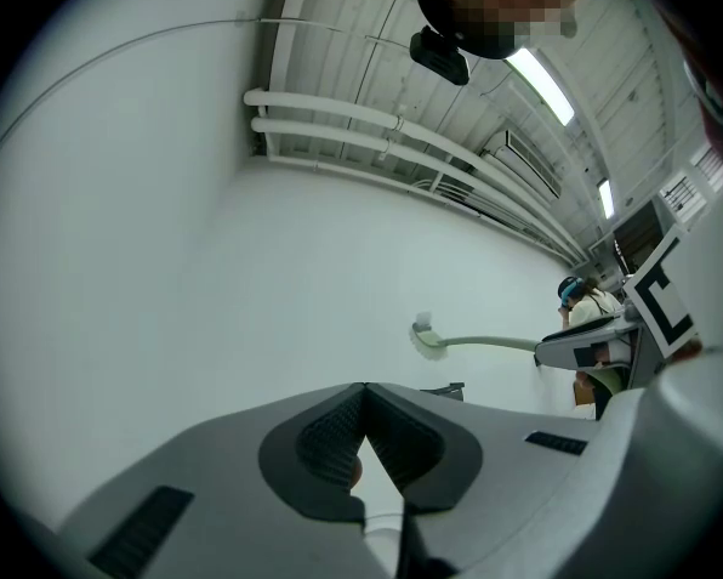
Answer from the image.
est. distance pixel (294, 321) to pixel (311, 251) (meters):
0.35
sensor-to-pixel (294, 321) distance (meters):
0.69
estimated depth of pixel (311, 251) (meters):
0.85
camera-to-pixel (438, 210) distance (meters):
1.42
distance from camera to pixel (478, 399) (meters):
0.73
pixel (422, 364) camera depth (meters):
0.75
estimated depth of pixel (385, 369) (meters):
0.70
